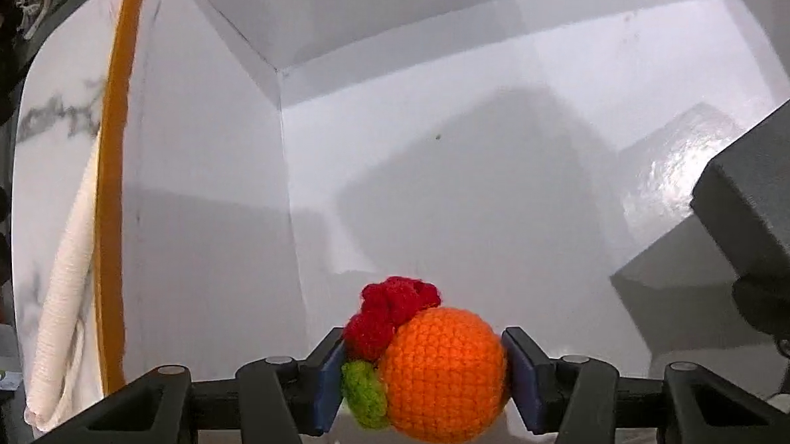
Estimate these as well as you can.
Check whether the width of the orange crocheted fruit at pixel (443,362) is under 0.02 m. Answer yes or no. No
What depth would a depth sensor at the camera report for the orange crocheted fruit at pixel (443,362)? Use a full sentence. The orange crocheted fruit at pixel (443,362) sits 0.12 m from the camera.
